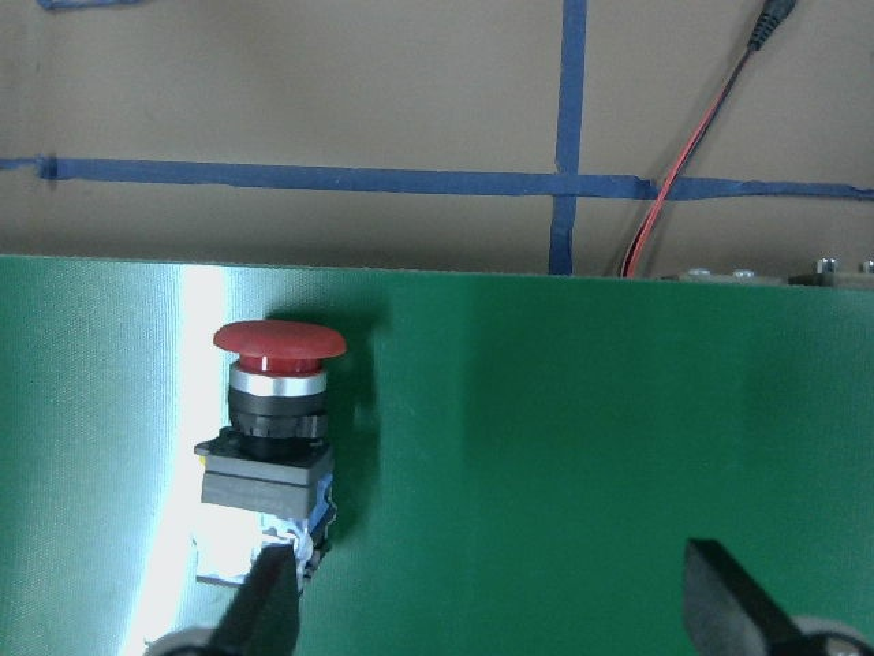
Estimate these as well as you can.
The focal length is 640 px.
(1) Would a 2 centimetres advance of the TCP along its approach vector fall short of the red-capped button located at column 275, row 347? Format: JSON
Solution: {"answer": true}
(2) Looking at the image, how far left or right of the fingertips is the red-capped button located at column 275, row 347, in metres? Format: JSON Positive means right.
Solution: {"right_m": -0.062}
